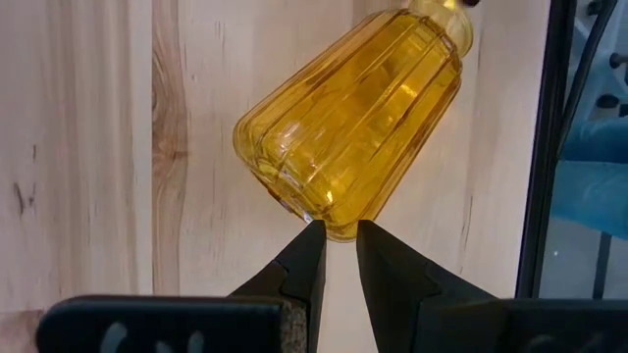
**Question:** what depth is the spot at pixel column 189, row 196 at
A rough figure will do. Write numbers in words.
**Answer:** fifteen centimetres

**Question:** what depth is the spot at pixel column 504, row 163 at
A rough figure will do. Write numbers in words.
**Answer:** twenty centimetres

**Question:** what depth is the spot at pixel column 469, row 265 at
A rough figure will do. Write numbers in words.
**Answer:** twenty-one centimetres

